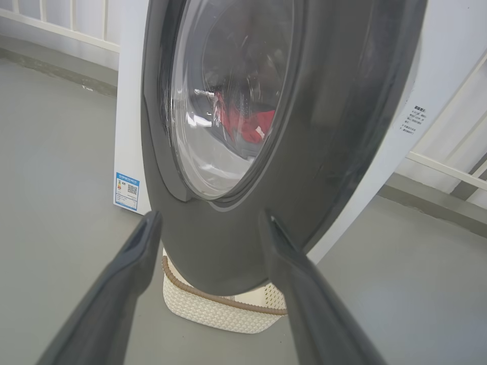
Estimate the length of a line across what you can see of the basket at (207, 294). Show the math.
Actual span ≈ 21.9 cm
Opposite edges: (163, 281), (279, 317)
Span in the image = √((279 - 163)² + (317 - 281)²) = 121 px
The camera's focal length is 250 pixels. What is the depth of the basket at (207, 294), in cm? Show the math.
Distance from the camera = focal length × actual span / span in the image = 250 × 21.9 / 121 = 45.2 cm
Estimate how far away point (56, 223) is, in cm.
62.5
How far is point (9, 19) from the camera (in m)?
1.42
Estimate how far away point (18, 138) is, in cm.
86.8
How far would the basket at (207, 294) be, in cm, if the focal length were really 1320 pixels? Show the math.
Distance from the camera = focal length × actual span / span in the image = 1320 × 21.9 / 121 = 238.9 cm
